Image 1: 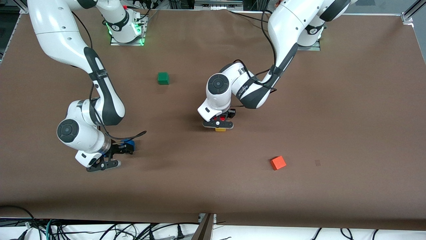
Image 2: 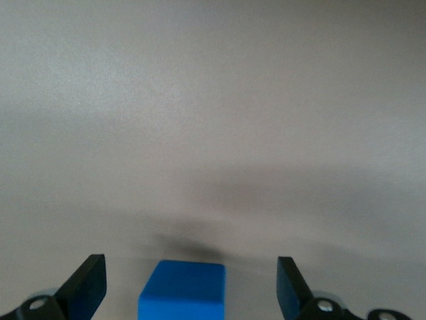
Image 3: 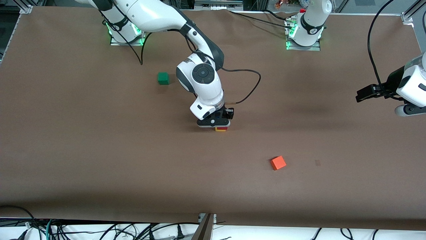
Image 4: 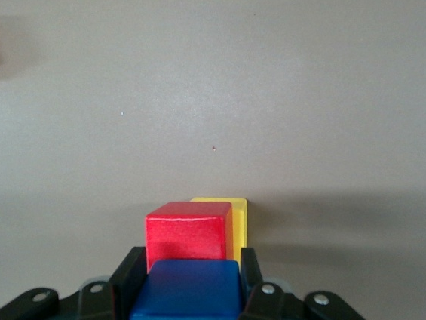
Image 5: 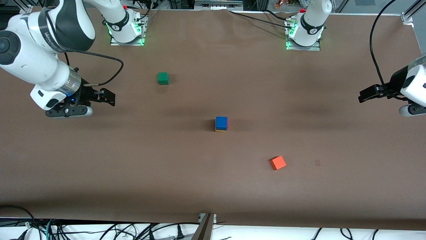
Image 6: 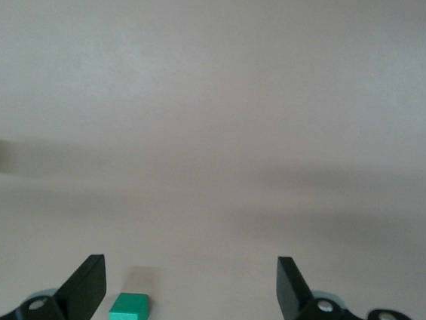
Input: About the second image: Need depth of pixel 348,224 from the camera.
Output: About 201 millimeters
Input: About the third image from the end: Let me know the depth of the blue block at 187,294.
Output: About 127 millimeters
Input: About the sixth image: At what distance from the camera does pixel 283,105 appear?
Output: About 436 millimeters
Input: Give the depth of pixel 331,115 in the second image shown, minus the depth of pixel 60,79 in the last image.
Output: -255 millimeters
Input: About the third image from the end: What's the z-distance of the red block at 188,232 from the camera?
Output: About 158 millimeters
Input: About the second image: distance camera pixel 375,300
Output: About 205 millimeters
